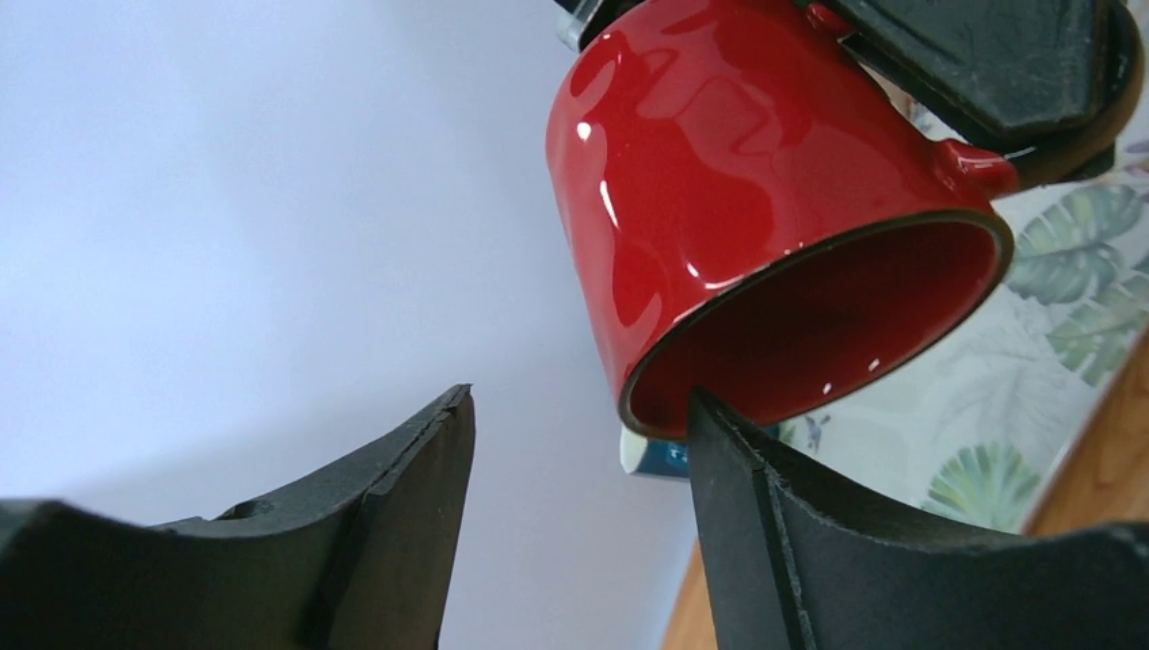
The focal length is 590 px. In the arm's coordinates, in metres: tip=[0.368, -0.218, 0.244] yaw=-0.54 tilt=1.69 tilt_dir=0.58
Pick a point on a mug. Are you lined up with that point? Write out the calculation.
Mug: at (732, 176)
Where the gripper would land if lowered straight down: (648, 416)
Error right in the picture ≈ 0.064 m
Error up in the picture ≈ -0.018 m (measured parallel to the ground, though from here the point appears above the landing spot)
Picture right, in the arm's axes = (cos(yaw), sin(yaw)) = (cos(-0.54), sin(-0.54)) = (0.858, -0.514)
Picture up, in the arm's axes = (-sin(yaw), cos(yaw)) = (0.514, 0.858)
Move = error right × picture right + error up × picture up = 0.064 × (0.858, -0.514) + (-0.018) × (0.514, 0.858) = (0.046, -0.048) m
Target = tip + move = (0.368, -0.218) + (0.046, -0.048) = (0.414, -0.266) m
Distance to move = √(0.046² + (-0.048)²) = 0.066 m
Lined up (within 0.02 m)? 0.066 ≥ 0.02, so no
